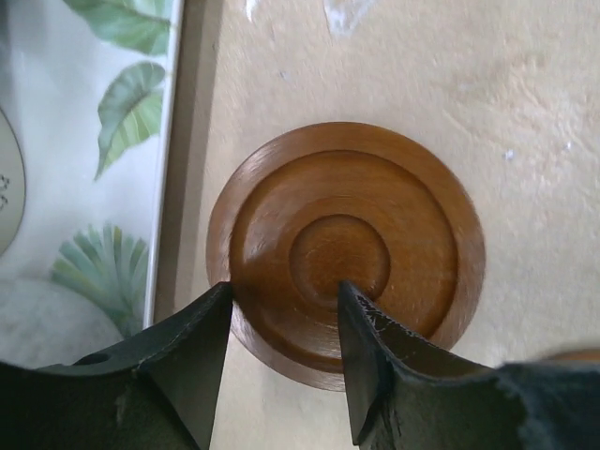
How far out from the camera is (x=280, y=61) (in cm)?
14.5

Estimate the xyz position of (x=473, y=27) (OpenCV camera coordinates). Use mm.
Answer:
(61, -73, 131)

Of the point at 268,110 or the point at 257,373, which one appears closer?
the point at 268,110

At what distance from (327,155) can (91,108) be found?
4.15 inches

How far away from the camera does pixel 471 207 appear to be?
0.137 m

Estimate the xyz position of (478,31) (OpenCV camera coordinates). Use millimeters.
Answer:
(63, -71, 131)

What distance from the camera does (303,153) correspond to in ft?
0.466

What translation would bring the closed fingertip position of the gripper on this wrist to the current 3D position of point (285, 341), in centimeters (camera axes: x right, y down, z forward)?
(0.0, 2.5, 1.1)

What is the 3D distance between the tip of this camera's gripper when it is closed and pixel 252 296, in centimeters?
1.7

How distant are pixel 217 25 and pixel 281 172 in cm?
6.6

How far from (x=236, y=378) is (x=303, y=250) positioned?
7.3cm

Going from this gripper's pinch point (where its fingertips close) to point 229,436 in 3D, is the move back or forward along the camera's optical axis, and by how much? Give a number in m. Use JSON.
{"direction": "forward", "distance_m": 0.031}

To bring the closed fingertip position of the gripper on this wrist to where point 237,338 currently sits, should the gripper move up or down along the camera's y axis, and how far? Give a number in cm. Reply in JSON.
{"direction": "down", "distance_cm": 2.4}

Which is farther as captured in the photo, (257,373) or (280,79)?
(257,373)

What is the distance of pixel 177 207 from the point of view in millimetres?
163

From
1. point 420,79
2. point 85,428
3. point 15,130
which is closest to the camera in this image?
point 85,428

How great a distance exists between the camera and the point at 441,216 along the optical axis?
0.139 m

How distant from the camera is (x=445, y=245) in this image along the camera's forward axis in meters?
0.141

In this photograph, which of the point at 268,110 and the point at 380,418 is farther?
the point at 268,110

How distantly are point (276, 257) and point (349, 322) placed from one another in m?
0.051

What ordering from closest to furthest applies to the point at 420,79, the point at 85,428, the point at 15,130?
the point at 85,428 < the point at 420,79 < the point at 15,130

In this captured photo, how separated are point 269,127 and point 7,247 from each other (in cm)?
13.9

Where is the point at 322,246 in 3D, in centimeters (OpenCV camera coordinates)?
(0.7, 0.7, 14.9)

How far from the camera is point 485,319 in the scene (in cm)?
14.7

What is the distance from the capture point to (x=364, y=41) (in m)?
0.138

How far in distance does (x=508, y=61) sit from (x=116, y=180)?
165 millimetres

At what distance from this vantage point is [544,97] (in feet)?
0.428
